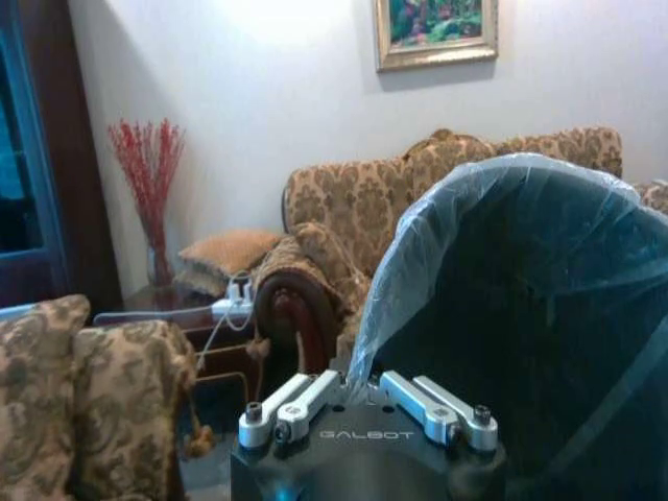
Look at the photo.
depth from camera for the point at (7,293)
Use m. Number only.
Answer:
1.74
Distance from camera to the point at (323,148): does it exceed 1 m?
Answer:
Yep.
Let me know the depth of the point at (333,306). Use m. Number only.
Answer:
1.42
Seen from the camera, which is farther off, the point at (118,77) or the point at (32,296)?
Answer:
point at (118,77)
